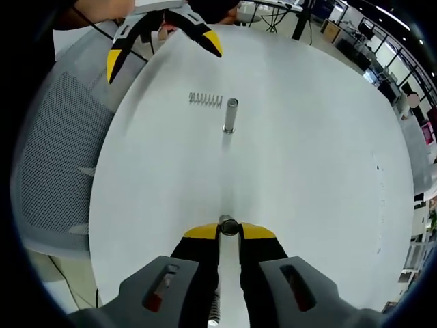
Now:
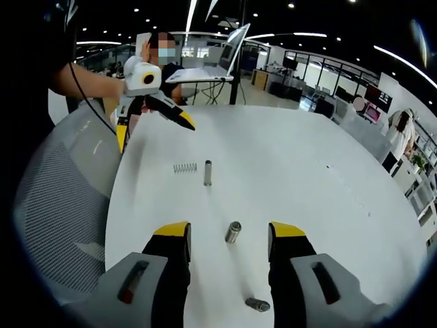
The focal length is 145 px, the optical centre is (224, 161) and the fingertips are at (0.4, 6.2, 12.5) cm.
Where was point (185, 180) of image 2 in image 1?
[201, 115]
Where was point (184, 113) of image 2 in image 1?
[210, 33]
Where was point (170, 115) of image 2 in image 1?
[192, 33]
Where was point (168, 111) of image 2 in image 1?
[190, 28]
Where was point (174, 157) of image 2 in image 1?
[196, 82]
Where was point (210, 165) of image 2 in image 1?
[235, 106]
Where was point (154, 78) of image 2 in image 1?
out of view
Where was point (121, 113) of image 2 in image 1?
[121, 35]
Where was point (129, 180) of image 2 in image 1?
[132, 102]
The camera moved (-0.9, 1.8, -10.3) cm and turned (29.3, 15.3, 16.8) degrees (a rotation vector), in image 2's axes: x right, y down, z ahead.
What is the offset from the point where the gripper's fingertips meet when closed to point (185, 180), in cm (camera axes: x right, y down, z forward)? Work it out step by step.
Match in image 1: (201, 115)
Lens distortion: small
With the camera's turn undone = (201, 115) rotated by (-29.3, -15.3, -16.8) degrees = (157, 205)
Parallax in x = 157 - 185 = -28 px
Pixels from centre = 157 - 224 = -67 px
Depth = (focal length * move right - pixels from centre * move ahead) / parallax = (145 * (-0.9) - (-67) * (-10.3)) / (-28) = (-130.5 - 690.1) / (-28) = -820.6 / (-28) = 29.3 cm
Right of the camera: about -8.2 cm
Down from the camera: about 3.9 cm
Offset = (right, down, depth) - fingertips = (-8.2, 3.9, 29.3) - (0.4, 6.2, 12.5) = (-8.6, -2.3, 16.8) cm
Is that point where the fingertips would close? no
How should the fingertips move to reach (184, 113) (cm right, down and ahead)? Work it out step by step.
Match in image 1: (210, 33)
Lens distortion: too large to triangulate
Depth: about 29.8 cm
Right of the camera: about -9.0 cm
Down from the camera: about -10.5 cm
Offset = (right, down, depth) - fingertips = (-9.0, -10.5, 29.8) - (0.4, 6.2, 12.5) = (-9.4, -16.7, 17.3) cm
Is that point where the fingertips would close? no
